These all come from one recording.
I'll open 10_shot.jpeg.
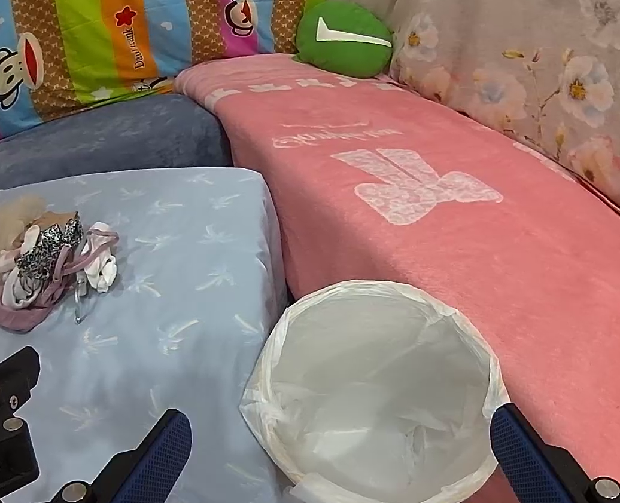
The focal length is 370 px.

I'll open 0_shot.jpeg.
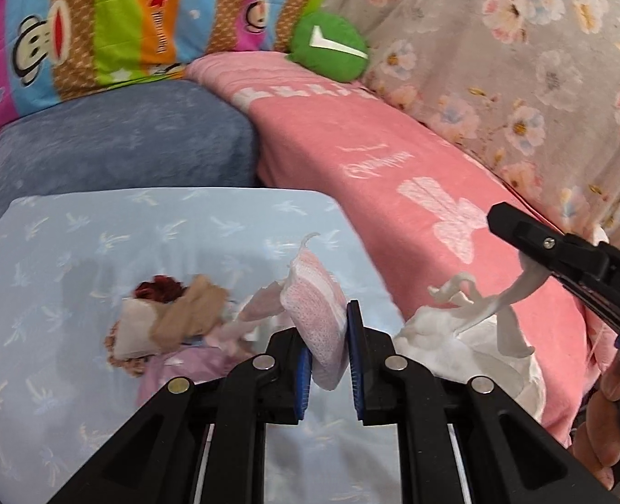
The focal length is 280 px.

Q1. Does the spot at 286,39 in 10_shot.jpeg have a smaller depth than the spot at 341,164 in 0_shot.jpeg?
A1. no

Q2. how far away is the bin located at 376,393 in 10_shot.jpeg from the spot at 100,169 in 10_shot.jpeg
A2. 29.9 in

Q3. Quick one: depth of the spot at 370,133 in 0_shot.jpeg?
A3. 28.6 in

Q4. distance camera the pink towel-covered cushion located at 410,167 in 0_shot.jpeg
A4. 25.9 in

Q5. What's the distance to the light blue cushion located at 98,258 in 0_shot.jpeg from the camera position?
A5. 12.0 in

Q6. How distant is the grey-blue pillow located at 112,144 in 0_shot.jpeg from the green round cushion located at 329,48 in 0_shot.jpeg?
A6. 36.0 in

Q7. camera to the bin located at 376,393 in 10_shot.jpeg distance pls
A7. 19.8 in

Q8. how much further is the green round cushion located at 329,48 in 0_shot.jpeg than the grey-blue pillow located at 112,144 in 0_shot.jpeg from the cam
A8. 18.6 in

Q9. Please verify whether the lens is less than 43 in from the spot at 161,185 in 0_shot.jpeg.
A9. yes

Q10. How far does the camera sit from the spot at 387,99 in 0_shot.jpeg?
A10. 41.6 in

